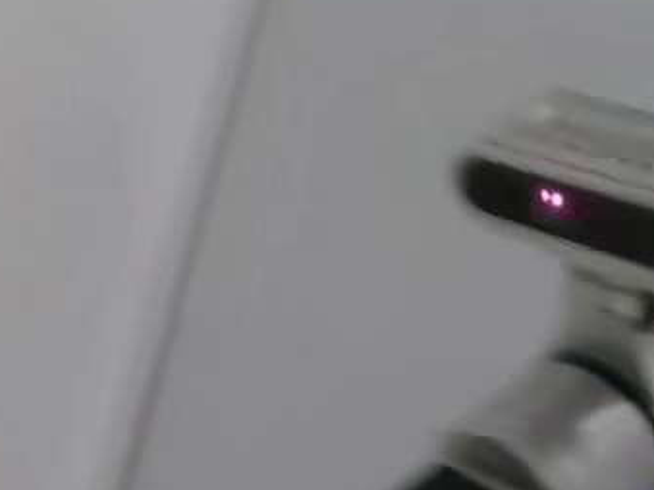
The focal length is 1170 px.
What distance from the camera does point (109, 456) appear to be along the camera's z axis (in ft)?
3.050

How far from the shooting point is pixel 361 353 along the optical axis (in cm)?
91.2

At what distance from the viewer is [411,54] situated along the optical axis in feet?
3.145

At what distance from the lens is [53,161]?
800 mm

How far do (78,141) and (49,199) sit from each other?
47 millimetres

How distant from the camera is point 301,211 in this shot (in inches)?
37.53

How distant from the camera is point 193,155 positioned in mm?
969

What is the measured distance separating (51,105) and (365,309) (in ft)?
0.945

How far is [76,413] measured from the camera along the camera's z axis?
0.877m

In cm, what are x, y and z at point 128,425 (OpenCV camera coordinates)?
(-15.5, 14.0, 94.6)

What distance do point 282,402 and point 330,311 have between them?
78 mm

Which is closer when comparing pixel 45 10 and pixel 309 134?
pixel 45 10

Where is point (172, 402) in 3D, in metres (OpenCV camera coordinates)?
(-0.121, 0.123, 0.944)

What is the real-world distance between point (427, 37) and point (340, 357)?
0.272 m

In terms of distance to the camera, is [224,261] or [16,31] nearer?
[16,31]

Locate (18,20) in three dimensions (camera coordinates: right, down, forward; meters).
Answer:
(-0.193, -0.141, 0.743)

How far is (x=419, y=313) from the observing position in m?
0.906

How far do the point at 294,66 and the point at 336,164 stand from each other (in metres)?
0.098

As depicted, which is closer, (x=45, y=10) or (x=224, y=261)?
(x=45, y=10)

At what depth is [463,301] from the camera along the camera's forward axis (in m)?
0.898

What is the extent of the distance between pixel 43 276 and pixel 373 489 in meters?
0.285
